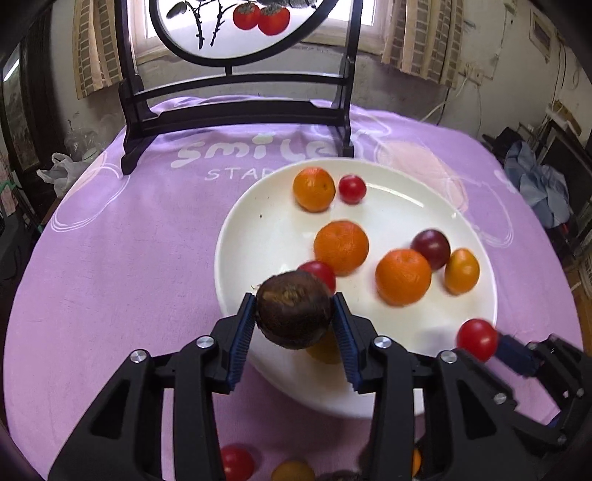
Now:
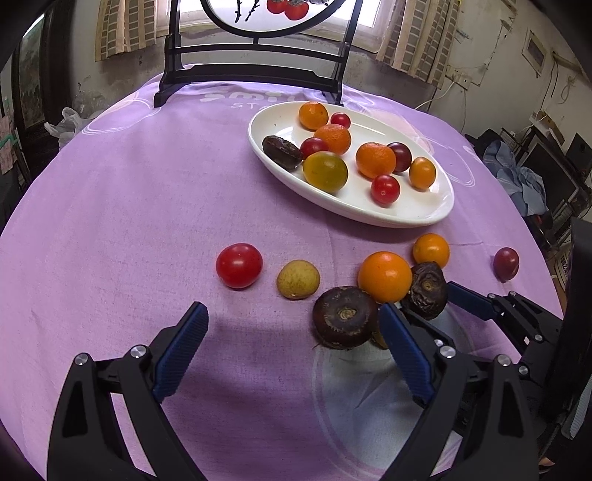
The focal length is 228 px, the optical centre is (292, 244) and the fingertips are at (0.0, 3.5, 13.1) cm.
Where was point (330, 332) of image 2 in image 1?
out of view
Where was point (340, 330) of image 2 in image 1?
out of view
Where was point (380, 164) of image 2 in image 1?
[409, 292]
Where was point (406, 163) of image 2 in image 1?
[443, 261]
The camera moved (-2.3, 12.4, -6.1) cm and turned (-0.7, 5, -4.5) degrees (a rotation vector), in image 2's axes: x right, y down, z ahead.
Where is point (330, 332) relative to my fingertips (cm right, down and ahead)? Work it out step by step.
Match in image 1: out of view, so can't triangulate
Estimated depth ≈ 12.5 cm
Right of the camera ≈ 2.2 cm
Down from the camera ≈ 5.2 cm
Offset = (right, down, depth) - fingertips = (2.2, 5.2, 12.5) - (0.0, 3.5, 13.1) = (2.2, 1.7, -0.6) cm
Is that point where the fingertips would close? maybe
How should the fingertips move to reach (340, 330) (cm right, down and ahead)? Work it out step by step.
Match in image 1: out of view, so can't triangulate
Estimated depth ≈ 12.5 cm
Right of the camera ≈ 2.8 cm
Down from the camera ≈ 5.1 cm
Offset = (right, down, depth) - fingertips = (2.8, 5.1, 12.5) - (0.0, 3.5, 13.1) = (2.8, 1.6, -0.6) cm
Is that point where the fingertips would close? maybe
